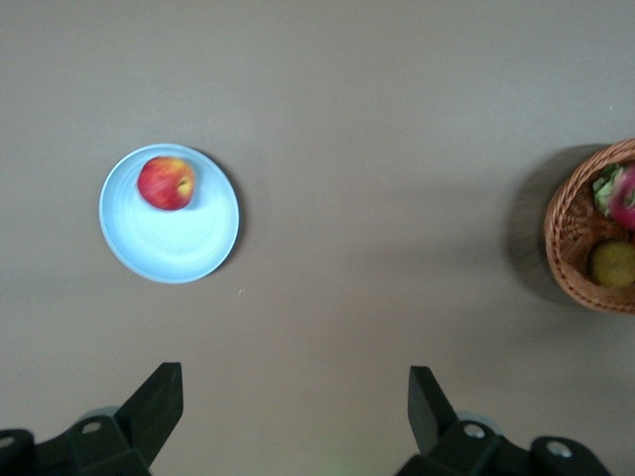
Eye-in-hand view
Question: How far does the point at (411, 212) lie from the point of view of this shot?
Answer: Depth: 0.571 meters.

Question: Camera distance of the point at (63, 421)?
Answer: Its depth is about 0.632 meters.

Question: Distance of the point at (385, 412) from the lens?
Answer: About 0.633 meters.

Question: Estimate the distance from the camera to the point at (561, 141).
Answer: The point at (561, 141) sits about 0.553 meters away.

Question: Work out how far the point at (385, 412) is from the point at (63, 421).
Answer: It's about 0.533 meters.

